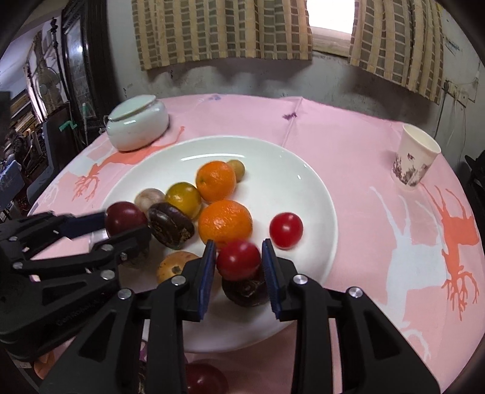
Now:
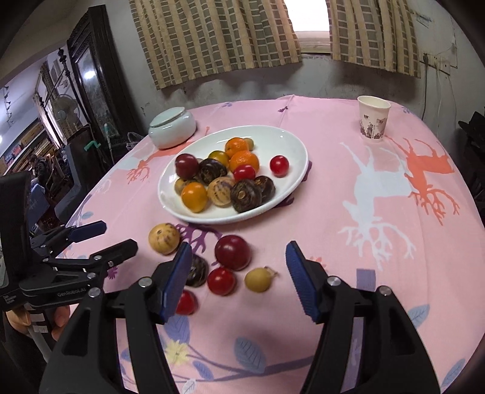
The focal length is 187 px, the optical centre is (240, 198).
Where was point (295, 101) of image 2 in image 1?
[304, 107]
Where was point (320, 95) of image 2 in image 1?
[324, 101]
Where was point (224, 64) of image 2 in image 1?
[221, 48]
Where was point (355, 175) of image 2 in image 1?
[389, 250]
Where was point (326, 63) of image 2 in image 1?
[339, 67]
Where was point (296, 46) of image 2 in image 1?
[308, 41]
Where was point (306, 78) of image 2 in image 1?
[313, 79]
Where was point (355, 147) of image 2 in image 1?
[389, 198]
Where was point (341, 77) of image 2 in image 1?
[352, 85]
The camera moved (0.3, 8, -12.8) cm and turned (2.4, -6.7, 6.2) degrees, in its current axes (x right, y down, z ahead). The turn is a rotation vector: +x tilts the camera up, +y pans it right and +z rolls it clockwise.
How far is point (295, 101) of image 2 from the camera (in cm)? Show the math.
Match in image 1: (304, 107)
Lens distortion: too large to triangulate
Depth ~ 48.4 cm
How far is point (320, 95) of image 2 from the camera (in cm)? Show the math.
Match in image 1: (324, 101)
Lens distortion: too large to triangulate
Depth ~ 83.2 cm
